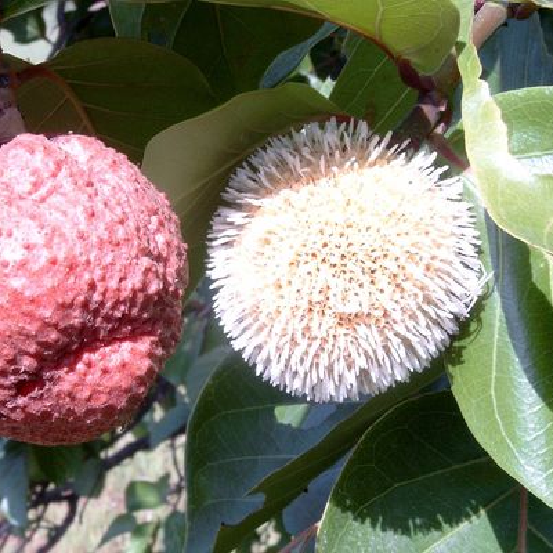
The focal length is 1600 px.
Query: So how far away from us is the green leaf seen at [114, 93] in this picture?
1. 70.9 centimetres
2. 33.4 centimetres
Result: 2
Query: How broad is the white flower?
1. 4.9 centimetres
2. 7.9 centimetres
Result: 1
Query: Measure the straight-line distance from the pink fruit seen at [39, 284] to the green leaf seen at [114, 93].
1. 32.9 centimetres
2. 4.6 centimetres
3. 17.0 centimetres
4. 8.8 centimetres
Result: 4
